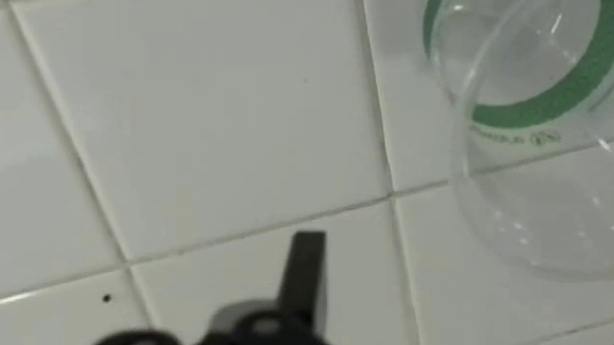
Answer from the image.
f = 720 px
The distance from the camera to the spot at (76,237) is 29.0 cm.
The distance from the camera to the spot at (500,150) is 29.8 cm.
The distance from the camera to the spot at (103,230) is 29.1 cm.
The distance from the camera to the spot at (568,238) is 32.8 cm.
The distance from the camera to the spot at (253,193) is 29.2 cm.
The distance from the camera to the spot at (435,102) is 28.2 cm.
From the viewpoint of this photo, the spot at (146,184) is 28.3 cm away.
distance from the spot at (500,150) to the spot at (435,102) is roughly 3.9 cm
